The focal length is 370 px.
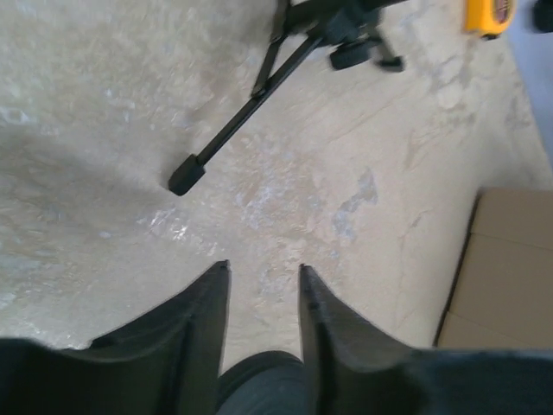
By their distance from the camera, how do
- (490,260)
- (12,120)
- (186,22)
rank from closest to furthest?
(12,120) < (186,22) < (490,260)

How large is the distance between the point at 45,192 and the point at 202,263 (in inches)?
3.53

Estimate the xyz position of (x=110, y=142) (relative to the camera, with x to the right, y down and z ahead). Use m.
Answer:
(-0.080, -0.031, 0.180)

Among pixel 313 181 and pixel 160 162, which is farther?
pixel 313 181

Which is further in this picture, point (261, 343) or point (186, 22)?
point (261, 343)

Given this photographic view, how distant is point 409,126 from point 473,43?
0.127m

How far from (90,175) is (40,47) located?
0.057m

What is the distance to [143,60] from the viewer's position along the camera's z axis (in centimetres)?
18.3

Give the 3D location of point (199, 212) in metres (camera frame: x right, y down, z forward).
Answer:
(-0.044, 0.003, 0.214)

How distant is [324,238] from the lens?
27.9 centimetres

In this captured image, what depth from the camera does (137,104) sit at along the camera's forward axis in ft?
0.607

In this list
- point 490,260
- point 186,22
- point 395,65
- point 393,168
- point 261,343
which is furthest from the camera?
point 490,260

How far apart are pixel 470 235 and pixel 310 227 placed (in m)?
0.249

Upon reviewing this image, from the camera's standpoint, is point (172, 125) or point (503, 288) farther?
point (503, 288)

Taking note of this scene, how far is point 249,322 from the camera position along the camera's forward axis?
0.816 feet

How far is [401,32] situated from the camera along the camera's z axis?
0.293m

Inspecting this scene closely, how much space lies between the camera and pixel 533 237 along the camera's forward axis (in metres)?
0.352

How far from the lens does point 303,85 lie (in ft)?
0.799

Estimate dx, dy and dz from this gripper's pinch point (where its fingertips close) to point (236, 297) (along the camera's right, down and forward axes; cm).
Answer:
(-2.1, 3.3, 9.1)

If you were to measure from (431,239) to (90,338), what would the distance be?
1.021 ft

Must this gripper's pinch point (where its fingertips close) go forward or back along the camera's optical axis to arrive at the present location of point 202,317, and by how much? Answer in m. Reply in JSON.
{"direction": "back", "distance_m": 0.046}

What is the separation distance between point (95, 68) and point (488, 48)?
380mm

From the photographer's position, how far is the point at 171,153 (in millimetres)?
199

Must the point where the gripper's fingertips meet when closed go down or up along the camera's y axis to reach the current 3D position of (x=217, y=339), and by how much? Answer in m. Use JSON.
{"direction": "down", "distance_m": 0.021}

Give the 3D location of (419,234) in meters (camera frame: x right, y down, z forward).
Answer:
(0.138, 0.026, 0.355)

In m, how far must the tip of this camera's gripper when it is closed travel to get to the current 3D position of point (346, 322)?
0.064

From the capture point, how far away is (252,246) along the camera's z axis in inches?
9.45
